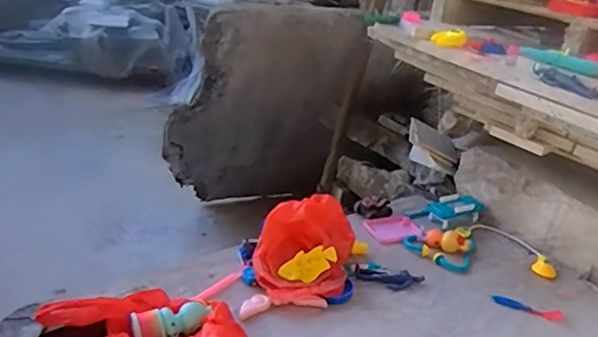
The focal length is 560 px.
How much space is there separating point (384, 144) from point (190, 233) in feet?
2.58

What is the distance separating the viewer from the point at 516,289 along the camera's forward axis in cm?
102.1

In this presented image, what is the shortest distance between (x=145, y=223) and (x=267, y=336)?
1.27m

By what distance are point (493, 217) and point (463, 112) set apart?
0.27 meters

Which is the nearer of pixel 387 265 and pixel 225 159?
pixel 387 265

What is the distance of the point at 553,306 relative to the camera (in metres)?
0.97

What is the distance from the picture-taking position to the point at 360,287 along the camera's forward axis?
991 mm

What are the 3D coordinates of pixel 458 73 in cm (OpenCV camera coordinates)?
(32.6, -19.5, 112.2)

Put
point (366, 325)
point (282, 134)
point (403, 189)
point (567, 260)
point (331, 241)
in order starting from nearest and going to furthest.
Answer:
point (366, 325) → point (331, 241) → point (567, 260) → point (403, 189) → point (282, 134)

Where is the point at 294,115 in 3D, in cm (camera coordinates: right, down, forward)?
(-1.3, -16.9, 180.2)

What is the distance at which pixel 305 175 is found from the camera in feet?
7.61

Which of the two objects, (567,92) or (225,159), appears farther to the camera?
(225,159)

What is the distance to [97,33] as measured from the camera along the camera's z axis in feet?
8.63

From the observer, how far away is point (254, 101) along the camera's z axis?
5.384 feet

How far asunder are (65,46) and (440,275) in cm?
224.0

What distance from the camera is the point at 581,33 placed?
1006 mm

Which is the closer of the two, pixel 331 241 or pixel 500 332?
pixel 500 332

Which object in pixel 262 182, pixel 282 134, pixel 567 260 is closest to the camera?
pixel 567 260

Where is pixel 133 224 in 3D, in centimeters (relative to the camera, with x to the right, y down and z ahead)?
(-57.5, 19.6, 201.0)

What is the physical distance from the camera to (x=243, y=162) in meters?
2.00

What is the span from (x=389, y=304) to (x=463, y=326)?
0.13m

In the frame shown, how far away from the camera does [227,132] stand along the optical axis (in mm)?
1758
